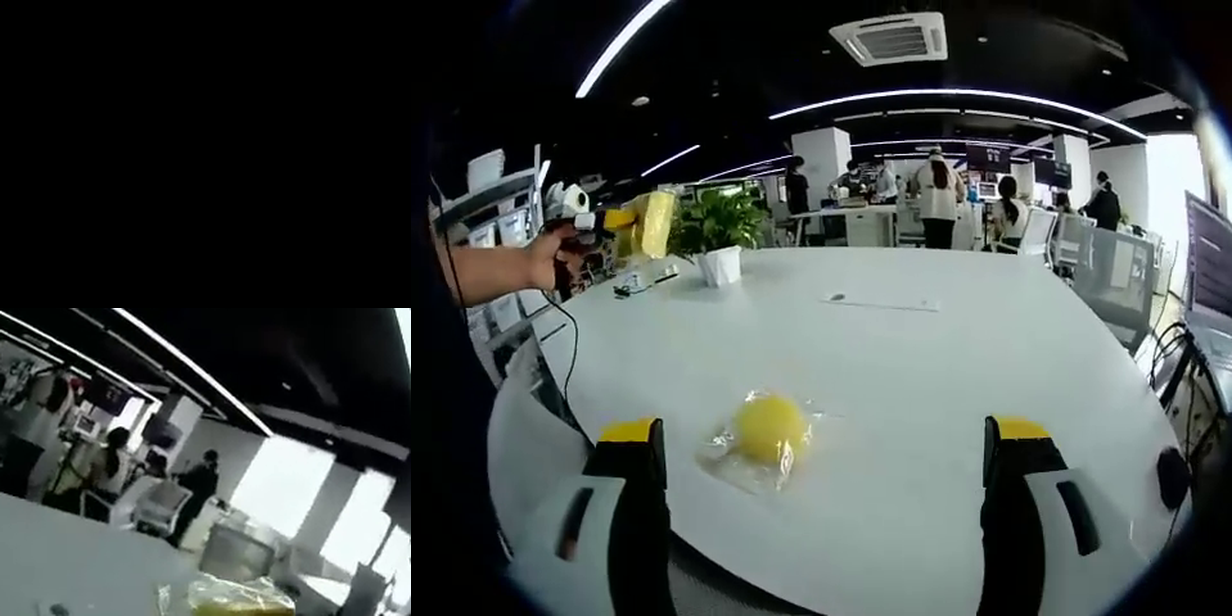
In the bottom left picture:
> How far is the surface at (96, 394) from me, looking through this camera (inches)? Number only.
118.3
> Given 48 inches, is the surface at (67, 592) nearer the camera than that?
yes
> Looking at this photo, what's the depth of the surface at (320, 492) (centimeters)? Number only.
439.3
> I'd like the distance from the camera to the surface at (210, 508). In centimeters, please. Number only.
403.3
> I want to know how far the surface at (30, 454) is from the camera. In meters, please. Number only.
2.317
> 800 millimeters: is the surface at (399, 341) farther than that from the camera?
yes
